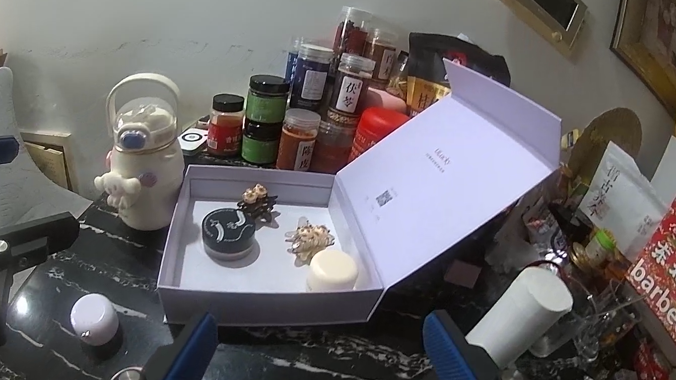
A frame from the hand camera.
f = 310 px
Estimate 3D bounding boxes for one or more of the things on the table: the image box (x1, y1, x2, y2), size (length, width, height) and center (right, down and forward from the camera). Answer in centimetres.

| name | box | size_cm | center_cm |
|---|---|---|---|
| small white round container | [71, 294, 119, 346] | [4.9, 4.6, 3.6] | [-23.1, 12.2, 21.1] |

